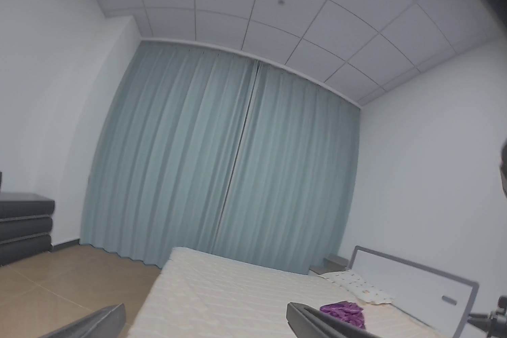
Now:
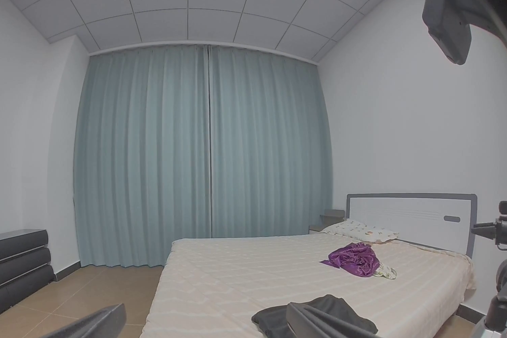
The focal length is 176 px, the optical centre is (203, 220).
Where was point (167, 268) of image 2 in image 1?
[161, 280]
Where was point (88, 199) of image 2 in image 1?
[103, 180]
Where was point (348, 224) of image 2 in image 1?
[348, 276]
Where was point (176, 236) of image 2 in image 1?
[178, 241]
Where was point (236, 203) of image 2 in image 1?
[245, 225]
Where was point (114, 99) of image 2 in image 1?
[153, 91]
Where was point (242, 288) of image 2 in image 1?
[227, 322]
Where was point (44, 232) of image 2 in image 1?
[52, 203]
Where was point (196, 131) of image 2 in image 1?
[225, 144]
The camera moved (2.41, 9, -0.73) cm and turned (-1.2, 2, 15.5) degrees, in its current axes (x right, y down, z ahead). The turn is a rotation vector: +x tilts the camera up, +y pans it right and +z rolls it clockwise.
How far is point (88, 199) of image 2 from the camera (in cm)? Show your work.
Same point in image 1: (103, 180)
Lens distortion: too large to triangulate
Estimated depth ≈ 185.4 cm
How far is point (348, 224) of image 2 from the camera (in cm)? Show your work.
Same point in image 1: (348, 276)
Lens distortion: too large to triangulate
Estimated depth ≈ 156.9 cm
